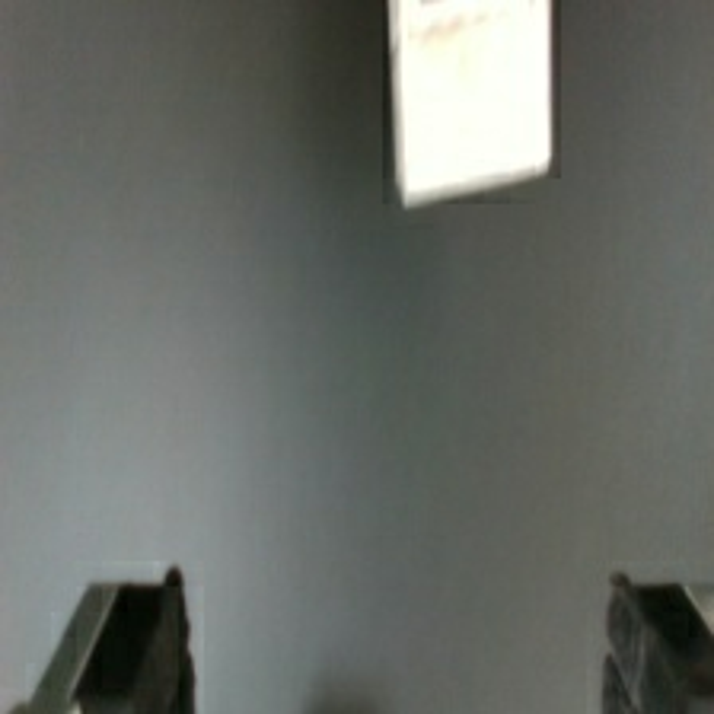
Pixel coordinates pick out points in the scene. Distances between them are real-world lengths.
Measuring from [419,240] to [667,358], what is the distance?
0.243ft

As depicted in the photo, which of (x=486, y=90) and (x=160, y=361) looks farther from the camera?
(x=160, y=361)

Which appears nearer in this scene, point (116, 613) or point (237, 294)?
point (116, 613)

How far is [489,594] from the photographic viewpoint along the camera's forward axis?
0.156 m

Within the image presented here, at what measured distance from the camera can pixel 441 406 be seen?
0.148 metres

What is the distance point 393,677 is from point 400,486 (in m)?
0.037

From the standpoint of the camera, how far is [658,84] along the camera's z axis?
13.5 centimetres

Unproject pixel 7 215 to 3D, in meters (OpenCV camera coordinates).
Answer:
(-0.100, -0.022, 0.142)

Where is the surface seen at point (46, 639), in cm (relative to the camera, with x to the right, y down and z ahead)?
(-10.0, 5.2, 16.0)

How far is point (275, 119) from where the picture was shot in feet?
0.450

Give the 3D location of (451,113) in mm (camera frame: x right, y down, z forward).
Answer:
(19, -28, 107)

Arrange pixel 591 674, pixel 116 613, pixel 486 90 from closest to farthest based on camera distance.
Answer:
pixel 116 613
pixel 486 90
pixel 591 674

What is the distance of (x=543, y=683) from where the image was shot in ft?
0.525

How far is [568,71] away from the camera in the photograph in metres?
0.134

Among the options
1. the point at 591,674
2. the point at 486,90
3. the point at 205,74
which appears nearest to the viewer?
the point at 486,90

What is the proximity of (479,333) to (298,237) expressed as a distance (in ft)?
0.178

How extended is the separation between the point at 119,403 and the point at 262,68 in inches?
2.74

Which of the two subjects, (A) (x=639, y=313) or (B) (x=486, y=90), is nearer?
(B) (x=486, y=90)

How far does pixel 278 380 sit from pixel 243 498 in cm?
2.4

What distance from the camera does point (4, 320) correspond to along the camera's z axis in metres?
0.146

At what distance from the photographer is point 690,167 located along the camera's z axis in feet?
0.451

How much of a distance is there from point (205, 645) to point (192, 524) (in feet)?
0.077

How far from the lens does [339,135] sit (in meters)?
0.138
